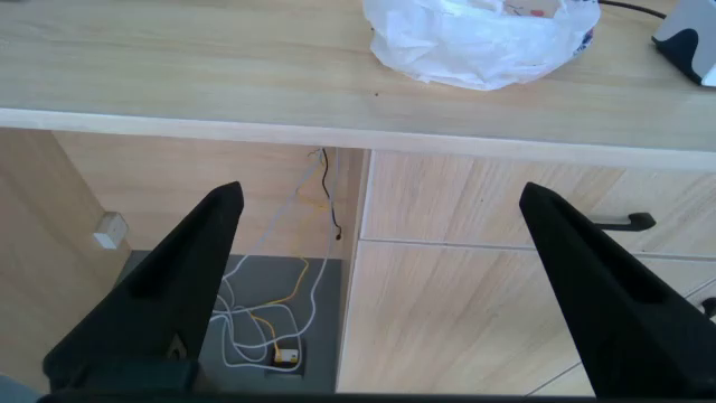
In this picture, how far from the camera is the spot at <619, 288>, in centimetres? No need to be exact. 8 cm
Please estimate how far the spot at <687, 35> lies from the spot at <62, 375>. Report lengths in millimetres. 557 mm
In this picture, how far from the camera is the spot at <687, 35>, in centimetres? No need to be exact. 39 cm
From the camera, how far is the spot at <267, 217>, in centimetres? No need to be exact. 111 cm
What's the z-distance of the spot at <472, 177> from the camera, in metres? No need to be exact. 0.33 m
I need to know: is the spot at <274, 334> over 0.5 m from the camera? Yes
